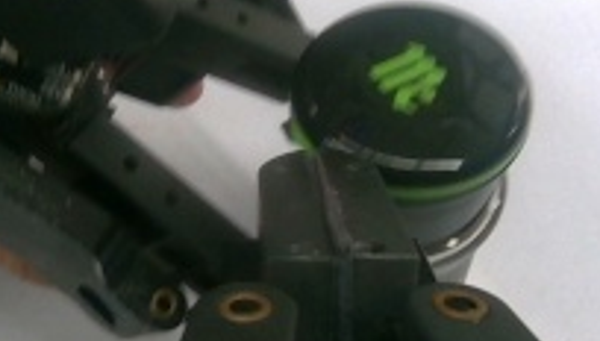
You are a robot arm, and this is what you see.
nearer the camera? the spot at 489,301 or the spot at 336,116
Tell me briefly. The spot at 489,301, I think.
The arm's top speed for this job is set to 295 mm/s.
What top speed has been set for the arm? The arm's top speed is set to 295 mm/s.
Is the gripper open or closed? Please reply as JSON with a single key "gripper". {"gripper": "closed"}
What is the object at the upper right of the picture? It is a round container with a shiny black top that has a green logo on it.
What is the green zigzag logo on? The green logo is on the glossy black round top.
